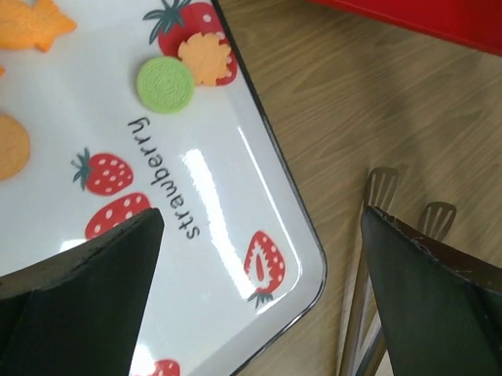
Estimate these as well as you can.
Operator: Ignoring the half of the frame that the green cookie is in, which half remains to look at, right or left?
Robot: right
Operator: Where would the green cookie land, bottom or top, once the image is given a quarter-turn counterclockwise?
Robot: bottom
